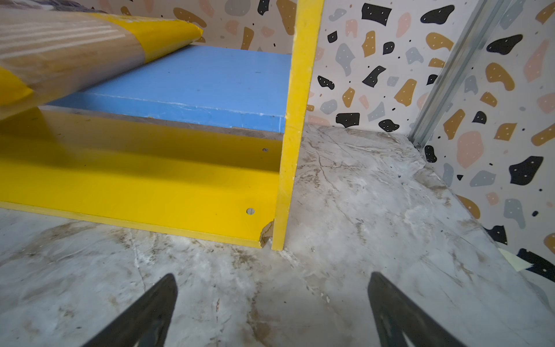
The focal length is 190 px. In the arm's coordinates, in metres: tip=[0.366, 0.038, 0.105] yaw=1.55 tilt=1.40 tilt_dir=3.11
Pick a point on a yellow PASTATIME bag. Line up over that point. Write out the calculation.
Yellow PASTATIME bag: pixel (62, 51)
Going straight down, the gripper lands at: (262, 345)
Offset right in the picture ~ -0.133 m
Offset up in the picture ~ 0.092 m
Picture right, in the arm's axes = (cos(yaw), sin(yaw)) = (cos(1.55), sin(1.55)) = (0.021, 1.000)
Picture up, in the arm's axes = (-sin(yaw), cos(yaw)) = (-1.000, 0.021)
Move = offset right * picture right + offset up * picture up = -0.133 * (0.021, 1.000) + 0.092 * (-1.000, 0.021) = (-0.095, -0.131) m
Target = tip + move = (0.366, 0.038) + (-0.095, -0.131) = (0.271, -0.093) m
Distance to move = sqrt((-0.095)**2 + (-0.131)**2) = 0.162 m
Lined up to begin with (within 0.02 m)? 0.162 >= 0.02, so no
